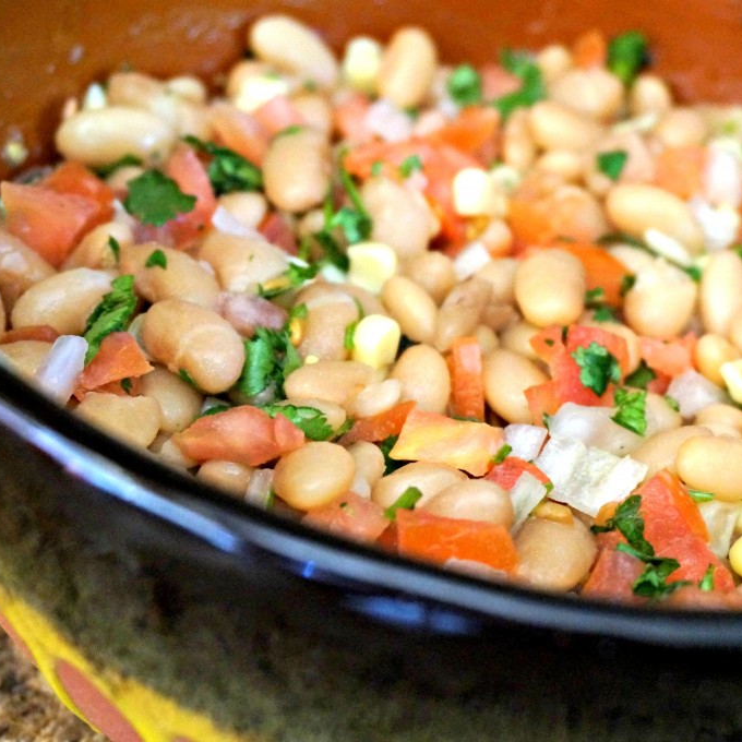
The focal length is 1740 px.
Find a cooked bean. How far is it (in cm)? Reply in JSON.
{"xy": [115, 136], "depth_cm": 25.8}
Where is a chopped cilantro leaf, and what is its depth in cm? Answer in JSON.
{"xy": [110, 314], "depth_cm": 22.4}
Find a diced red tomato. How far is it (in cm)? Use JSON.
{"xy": [239, 437], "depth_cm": 20.9}
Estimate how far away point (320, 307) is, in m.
0.235
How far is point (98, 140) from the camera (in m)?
0.256
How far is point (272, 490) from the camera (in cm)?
20.7
